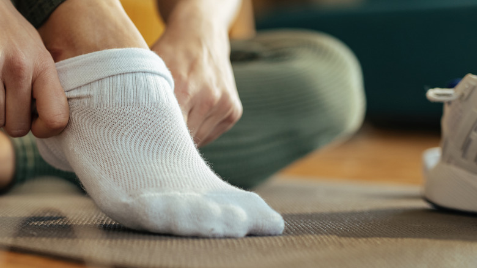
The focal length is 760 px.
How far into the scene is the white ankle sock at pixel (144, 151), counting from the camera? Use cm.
58.9 cm.
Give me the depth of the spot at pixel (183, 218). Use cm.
54.8 cm.
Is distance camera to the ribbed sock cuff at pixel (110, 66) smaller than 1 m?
Yes.
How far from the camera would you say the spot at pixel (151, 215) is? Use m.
0.552 m.
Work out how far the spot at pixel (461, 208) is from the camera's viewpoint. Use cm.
71.7 cm.
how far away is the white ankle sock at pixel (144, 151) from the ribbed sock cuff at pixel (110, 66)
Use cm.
8.0 cm.
